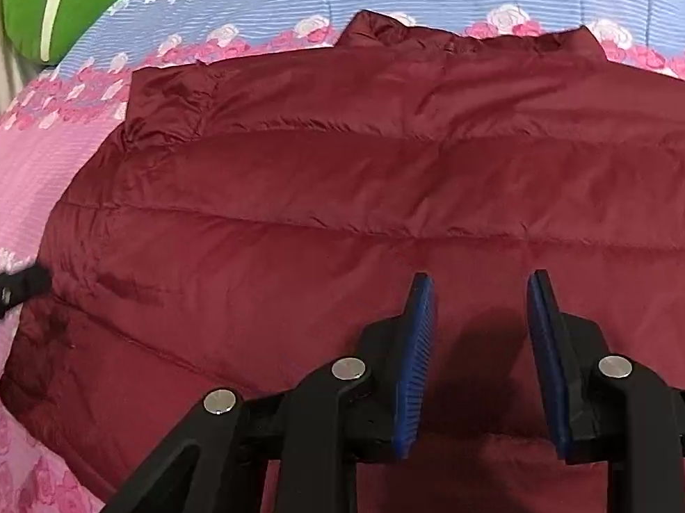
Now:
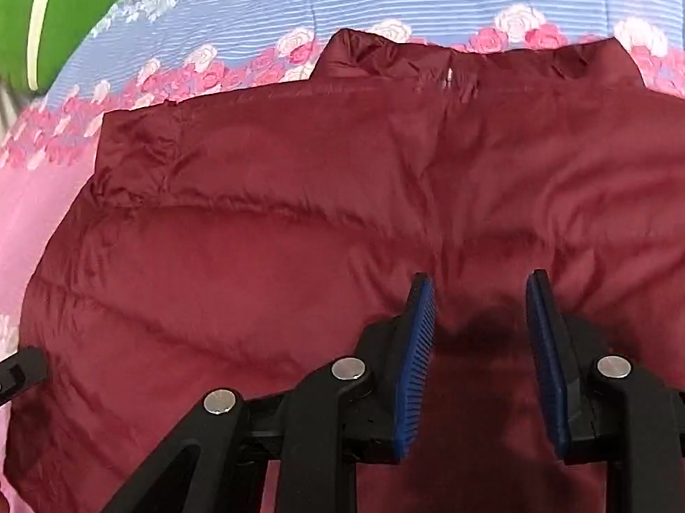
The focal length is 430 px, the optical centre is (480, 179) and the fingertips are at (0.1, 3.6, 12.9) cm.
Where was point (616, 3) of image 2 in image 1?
[590, 6]
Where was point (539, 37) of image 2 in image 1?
[523, 30]
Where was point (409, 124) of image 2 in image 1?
[417, 87]
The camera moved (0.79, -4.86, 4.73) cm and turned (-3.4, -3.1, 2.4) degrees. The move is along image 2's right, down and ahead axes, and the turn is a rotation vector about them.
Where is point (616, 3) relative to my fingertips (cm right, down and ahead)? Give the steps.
Match in image 1: (590, 6)
Lens distortion: noticeable, but triangulation still works here
With the camera's turn undone = (590, 6) rotated by (3.4, 3.1, -2.4) degrees = (610, -33)
Disparity in y = -33 - 3 = -36 px
Pixels from centre = -33 - 179 = -212 px
Depth = (focal length * move down - pixels from centre * move ahead) / disparity = (430 * (-4.86) - (-212) * 4.73) / (-36) = (-2089.8 - (-1002.76)) / (-36) = -1087.04 / (-36) = 30.2 cm
Right of the camera ≈ 10.6 cm
Down from the camera ≈ -13.8 cm
Offset = (right, down, depth) - fingertips = (10.6, -13.8, 30.2) - (0.1, 3.6, 12.9) = (10.5, -17.4, 17.3) cm
Between the fingers? no
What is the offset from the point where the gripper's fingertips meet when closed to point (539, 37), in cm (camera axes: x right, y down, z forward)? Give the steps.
Match in image 1: (523, 30)
Lens distortion: small
With the camera's turn undone = (523, 30) rotated by (3.4, 3.1, -2.4) degrees = (541, -3)
Disparity in y = -3 - 37 = -40 px
Pixels from centre = -3 - 179 = -182 px
Depth = (focal length * move down - pixels from centre * move ahead) / disparity = (430 * (-4.86) - (-182) * 4.73) / (-40) = (-2089.8 - (-860.86)) / (-40) = -1228.94 / (-40) = 30.7 cm
Right of the camera ≈ 4.4 cm
Down from the camera ≈ -10.7 cm
Offset = (right, down, depth) - fingertips = (4.4, -10.7, 30.7) - (0.1, 3.6, 12.9) = (4.3, -14.3, 17.8) cm
Between the fingers? no
